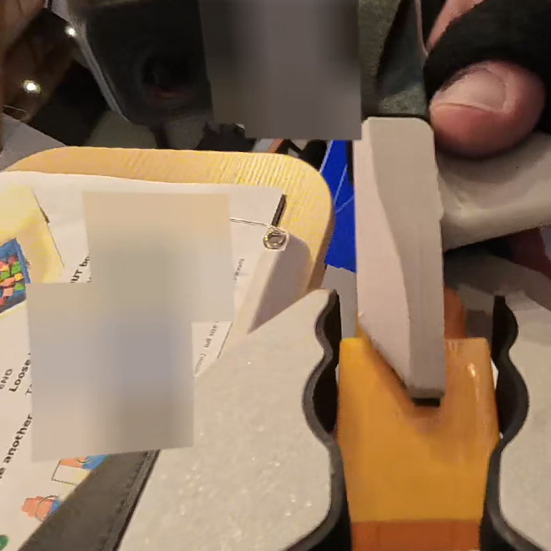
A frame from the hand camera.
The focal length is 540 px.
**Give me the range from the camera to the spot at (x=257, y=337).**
Around 11.1 cm.

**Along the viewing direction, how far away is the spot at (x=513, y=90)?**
The spot at (x=513, y=90) sits about 10.9 cm away.

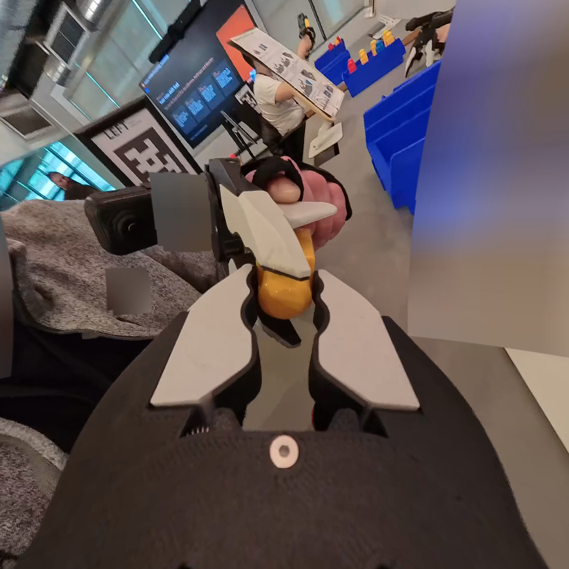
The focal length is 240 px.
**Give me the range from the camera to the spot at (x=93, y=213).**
Around 15.9 cm.

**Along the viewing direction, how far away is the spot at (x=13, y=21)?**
The spot at (x=13, y=21) sits about 235.7 cm away.

